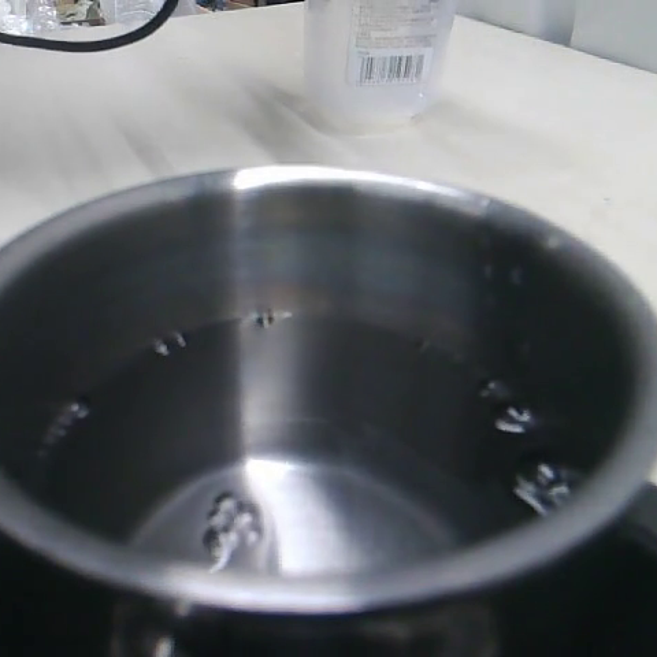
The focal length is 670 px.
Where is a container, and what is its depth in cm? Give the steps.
Location: (374, 56)
Edge pixels: (304, 65), (440, 65)
Apparent size = 440 - 304 = 136 px
Physical size ≈ 6.8 cm
Distance from the camera = focal length * physical size / apparent size = 670 * 6.8 / 136 = 33.5 cm
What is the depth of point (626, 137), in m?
0.326
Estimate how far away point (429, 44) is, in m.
0.308
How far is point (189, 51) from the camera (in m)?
0.479
